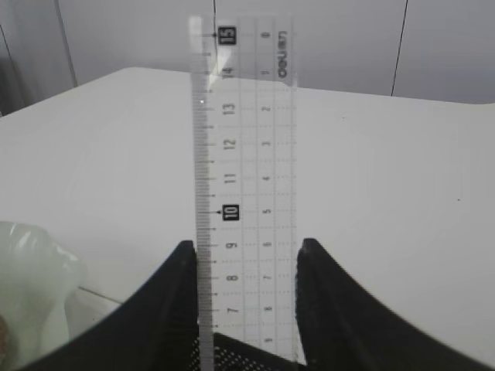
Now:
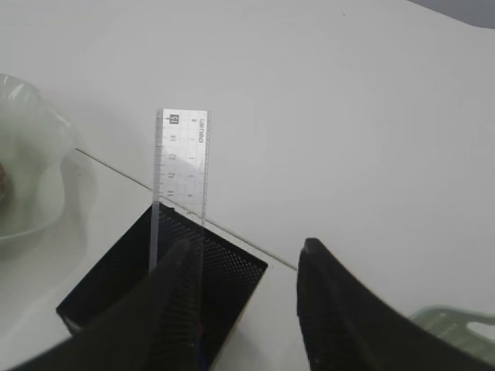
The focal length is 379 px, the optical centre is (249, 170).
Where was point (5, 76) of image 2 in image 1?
[13, 224]
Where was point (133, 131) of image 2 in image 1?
[149, 261]
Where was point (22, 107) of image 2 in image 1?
[29, 252]
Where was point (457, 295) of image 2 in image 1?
out of view
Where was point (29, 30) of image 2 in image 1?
[46, 187]
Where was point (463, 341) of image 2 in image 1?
out of view
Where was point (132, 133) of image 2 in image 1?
[148, 262]
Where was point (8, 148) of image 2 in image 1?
[14, 302]
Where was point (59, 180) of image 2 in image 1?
[62, 322]
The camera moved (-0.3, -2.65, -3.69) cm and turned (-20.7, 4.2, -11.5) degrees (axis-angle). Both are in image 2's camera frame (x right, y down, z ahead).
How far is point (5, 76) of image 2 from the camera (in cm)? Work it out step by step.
Same point in image 1: (13, 224)
Lens distortion: small
Corrected for the turn = (13, 224) rotated by (20.7, -4.2, 11.5) degrees = (-30, 29)
Disparity in y = 29 - 76 = -47 px
Pixels from centre = 29 - 170 = -141 px
Depth = (focal length * move down - pixels from centre * move ahead) / disparity = (379 * (-2.65) - (-141) * (-3.69)) / (-47) = (-1004.35 - 520.29) / (-47) = -1524.64 / (-47) = 32.4 cm
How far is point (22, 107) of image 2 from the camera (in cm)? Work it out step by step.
Same point in image 1: (29, 252)
Lens distortion: small
Corrected for the turn = (29, 252) rotated by (20.7, -4.2, 11.5) degrees = (-11, 64)
Disparity in y = 64 - 107 = -43 px
Pixels from centre = 64 - 170 = -106 px
Depth = (focal length * move down - pixels from centre * move ahead) / disparity = (379 * (-2.65) - (-106) * (-3.69)) / (-43) = (-1004.35 - 391.14) / (-43) = -1395.49 / (-43) = 32.5 cm
